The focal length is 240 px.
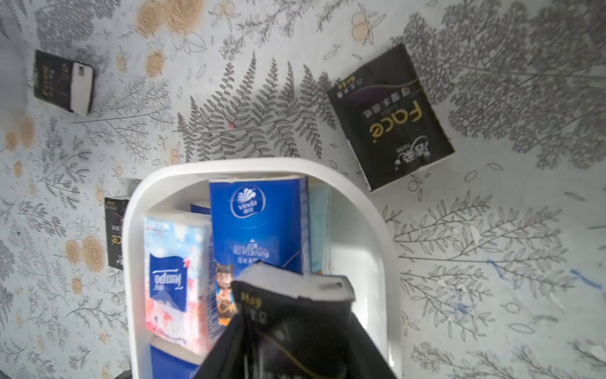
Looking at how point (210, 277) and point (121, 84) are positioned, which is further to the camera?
point (121, 84)

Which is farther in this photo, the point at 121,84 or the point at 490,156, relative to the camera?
the point at 121,84

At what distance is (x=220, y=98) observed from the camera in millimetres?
192

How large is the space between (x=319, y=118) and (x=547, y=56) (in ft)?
0.398

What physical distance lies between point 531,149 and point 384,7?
111 millimetres

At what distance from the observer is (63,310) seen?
29.4 cm

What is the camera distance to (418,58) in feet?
0.478

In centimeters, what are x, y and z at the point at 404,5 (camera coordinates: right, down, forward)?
(6.0, -10.2, 14.5)

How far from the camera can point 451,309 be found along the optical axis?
15.2cm

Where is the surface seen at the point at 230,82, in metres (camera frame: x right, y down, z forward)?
(-0.058, -0.079, 0.188)

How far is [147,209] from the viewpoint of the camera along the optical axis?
0.489 feet

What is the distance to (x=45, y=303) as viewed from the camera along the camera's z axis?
1.008 ft

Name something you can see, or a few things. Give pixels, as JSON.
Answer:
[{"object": "black packet", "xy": [287, 286]}]

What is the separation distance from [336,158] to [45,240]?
0.385 m

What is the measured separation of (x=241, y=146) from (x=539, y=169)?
184mm

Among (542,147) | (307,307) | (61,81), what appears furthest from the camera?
(61,81)

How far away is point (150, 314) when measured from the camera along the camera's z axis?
151 mm

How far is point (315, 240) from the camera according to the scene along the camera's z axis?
0.477 feet
